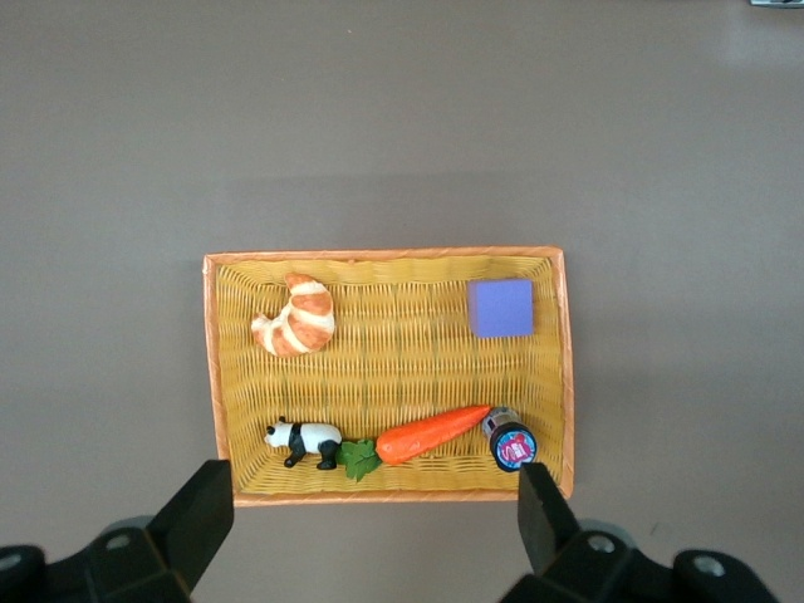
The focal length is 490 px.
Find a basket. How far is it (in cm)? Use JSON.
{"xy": [403, 358], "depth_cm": 59.3}
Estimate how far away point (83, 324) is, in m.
0.59
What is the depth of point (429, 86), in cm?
58.1
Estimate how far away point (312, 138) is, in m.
0.58
